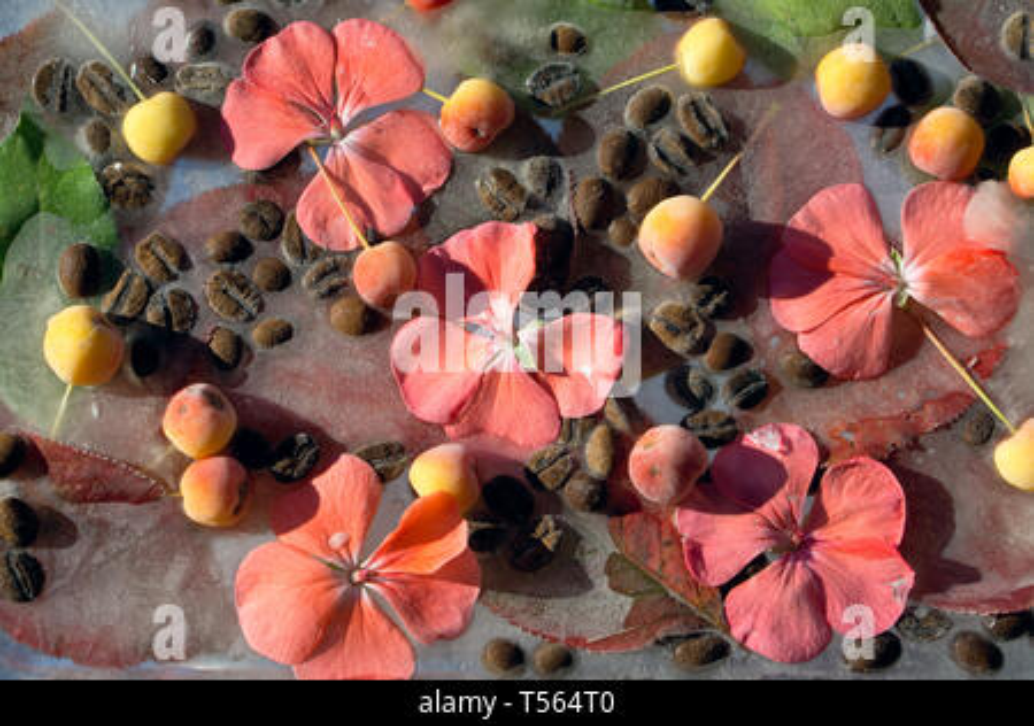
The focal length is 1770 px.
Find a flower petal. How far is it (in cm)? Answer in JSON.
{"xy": [361, 646], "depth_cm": 30.3}
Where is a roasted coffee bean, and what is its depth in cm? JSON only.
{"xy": [681, 329], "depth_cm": 30.7}
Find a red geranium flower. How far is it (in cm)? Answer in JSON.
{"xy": [885, 279], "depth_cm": 30.5}
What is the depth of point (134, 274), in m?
0.31
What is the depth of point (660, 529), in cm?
30.6
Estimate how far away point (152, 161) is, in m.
0.31
